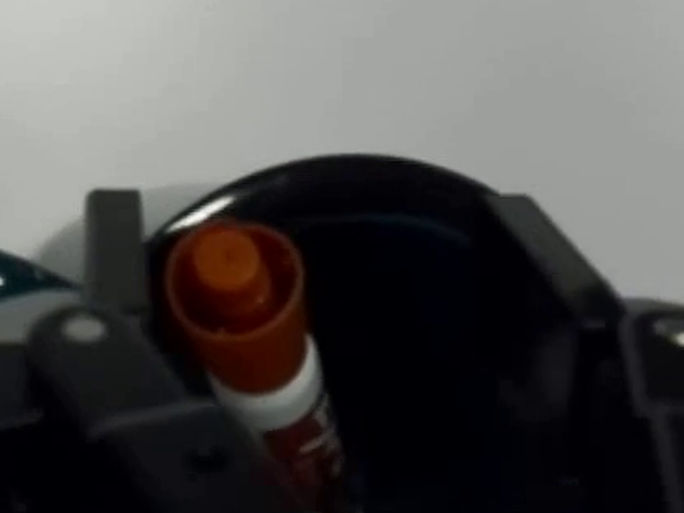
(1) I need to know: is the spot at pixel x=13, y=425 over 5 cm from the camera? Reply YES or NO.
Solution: YES
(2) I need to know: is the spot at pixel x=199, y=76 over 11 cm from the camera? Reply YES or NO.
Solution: YES
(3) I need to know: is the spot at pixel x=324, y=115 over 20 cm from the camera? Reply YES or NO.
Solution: YES
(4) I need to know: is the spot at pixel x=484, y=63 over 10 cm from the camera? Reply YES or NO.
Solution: YES
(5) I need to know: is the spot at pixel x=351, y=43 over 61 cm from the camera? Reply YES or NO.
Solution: NO
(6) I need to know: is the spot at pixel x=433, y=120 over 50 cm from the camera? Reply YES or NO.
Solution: NO
